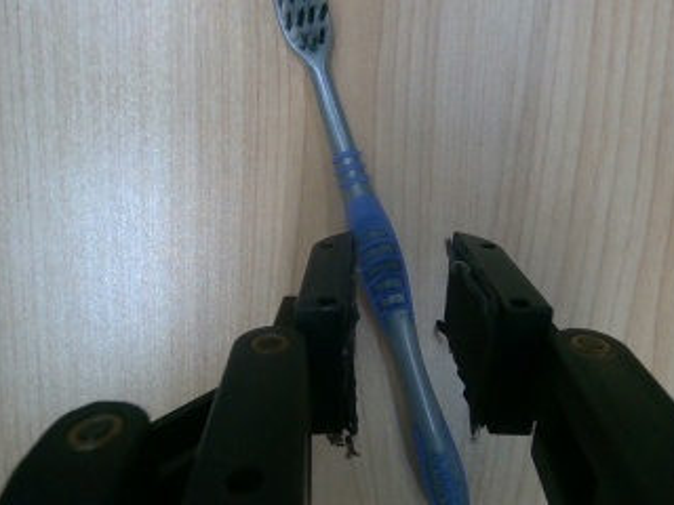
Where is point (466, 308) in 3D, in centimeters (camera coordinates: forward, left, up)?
(8.7, -2.5, -1.1)

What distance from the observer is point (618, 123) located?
13.8 cm

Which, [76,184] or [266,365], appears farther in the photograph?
[76,184]

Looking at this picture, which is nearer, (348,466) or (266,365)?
(266,365)

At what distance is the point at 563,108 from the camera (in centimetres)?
13.5

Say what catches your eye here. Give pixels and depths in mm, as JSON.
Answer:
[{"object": "blue-grey toothbrush", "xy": [371, 238], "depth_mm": 118}]

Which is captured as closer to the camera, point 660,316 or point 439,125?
point 439,125

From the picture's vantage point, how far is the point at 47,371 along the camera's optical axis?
0.127m

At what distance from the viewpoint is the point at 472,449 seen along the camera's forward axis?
5.84 inches

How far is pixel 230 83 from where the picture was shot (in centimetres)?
12.2

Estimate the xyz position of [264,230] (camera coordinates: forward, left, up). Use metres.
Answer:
(0.129, 0.020, 0.006)

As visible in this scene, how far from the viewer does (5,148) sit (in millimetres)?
117

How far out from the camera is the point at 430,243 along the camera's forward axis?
135 mm

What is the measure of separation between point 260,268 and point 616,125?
117 mm

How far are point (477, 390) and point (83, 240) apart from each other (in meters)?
0.105

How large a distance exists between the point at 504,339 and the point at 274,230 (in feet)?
0.243

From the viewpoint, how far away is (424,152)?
131 mm

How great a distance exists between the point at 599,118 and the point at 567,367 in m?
0.105
